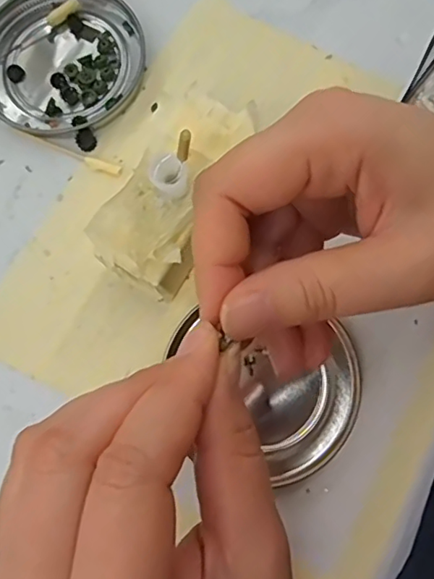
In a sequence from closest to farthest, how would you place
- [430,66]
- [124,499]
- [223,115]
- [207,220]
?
1. [124,499]
2. [207,220]
3. [223,115]
4. [430,66]

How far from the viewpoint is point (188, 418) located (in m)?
0.142

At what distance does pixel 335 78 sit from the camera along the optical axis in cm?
25.7

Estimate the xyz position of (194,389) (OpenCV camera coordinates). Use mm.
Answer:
(-5, 25, 146)

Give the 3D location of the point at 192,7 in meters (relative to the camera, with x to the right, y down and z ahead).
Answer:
(-0.012, -0.142, 0.274)

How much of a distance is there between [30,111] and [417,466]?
23.9 cm

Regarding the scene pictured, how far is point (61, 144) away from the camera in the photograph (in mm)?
267

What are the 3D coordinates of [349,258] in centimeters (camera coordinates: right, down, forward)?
(3.8, -0.9, 15.6)

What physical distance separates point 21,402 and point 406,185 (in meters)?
0.184

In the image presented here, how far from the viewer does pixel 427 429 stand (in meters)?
0.236

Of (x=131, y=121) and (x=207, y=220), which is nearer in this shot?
(x=207, y=220)

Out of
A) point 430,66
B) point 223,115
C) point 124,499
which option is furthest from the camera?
point 430,66

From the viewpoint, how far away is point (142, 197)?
0.739 ft

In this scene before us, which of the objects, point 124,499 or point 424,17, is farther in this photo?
point 424,17

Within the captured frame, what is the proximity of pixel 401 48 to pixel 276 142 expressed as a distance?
0.145 m

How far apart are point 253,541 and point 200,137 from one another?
0.149m

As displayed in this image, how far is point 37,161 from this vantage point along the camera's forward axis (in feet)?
0.885

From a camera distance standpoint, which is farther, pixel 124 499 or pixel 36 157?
pixel 36 157

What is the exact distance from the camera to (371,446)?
0.237 metres

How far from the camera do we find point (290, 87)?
0.258m

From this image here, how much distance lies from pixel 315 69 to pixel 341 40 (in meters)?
0.020

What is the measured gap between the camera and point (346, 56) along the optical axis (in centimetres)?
25.9

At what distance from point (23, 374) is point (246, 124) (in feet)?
0.467
